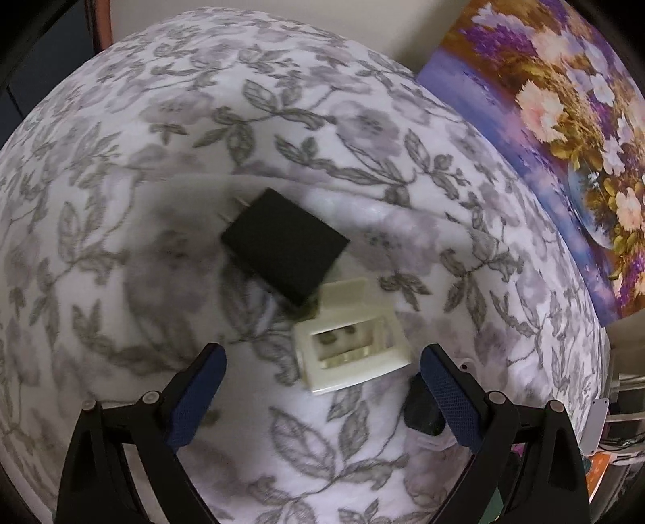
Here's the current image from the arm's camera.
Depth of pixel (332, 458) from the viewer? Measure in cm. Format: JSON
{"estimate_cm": 11.4}
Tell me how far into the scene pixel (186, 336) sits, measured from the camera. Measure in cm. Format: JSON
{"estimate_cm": 11.4}
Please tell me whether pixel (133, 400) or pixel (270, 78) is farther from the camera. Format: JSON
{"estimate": "pixel (270, 78)"}
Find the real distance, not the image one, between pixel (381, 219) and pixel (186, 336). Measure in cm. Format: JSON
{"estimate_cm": 13.2}
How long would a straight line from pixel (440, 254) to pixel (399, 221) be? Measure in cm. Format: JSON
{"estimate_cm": 4.4}
